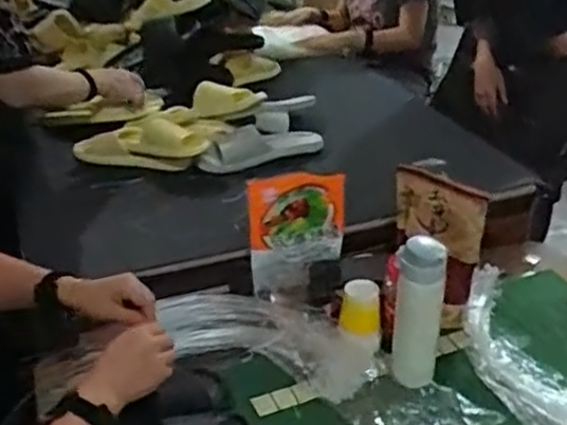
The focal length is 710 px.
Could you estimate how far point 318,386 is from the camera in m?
0.989

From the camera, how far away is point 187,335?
107.6 cm

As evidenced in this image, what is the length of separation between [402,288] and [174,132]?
0.617 metres

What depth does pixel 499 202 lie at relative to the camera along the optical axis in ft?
4.079

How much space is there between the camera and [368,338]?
1088mm

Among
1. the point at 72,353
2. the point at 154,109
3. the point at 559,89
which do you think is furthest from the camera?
the point at 559,89

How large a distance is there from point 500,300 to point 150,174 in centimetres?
66.8

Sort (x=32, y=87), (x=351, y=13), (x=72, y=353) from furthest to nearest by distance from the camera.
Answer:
(x=351, y=13) → (x=32, y=87) → (x=72, y=353)

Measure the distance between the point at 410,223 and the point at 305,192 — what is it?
0.568 ft

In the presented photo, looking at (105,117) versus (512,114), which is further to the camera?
(512,114)

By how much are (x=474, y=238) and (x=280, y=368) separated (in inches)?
13.69

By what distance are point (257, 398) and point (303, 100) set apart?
717mm

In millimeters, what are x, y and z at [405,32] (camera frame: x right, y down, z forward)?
(349, -515, 2002)

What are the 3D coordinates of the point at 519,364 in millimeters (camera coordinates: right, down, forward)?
(337, 217, 992)

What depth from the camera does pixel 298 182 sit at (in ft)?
3.535

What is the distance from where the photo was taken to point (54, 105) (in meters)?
1.434

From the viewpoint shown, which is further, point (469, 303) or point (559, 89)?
point (559, 89)

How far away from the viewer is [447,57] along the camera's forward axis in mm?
2150

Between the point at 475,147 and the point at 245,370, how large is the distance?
1.008 meters

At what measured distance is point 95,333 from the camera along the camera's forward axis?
0.971 meters

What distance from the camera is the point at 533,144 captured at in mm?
1838

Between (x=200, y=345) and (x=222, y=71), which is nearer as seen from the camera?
(x=200, y=345)

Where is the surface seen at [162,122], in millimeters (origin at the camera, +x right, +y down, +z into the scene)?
(-233, -174, 1373)
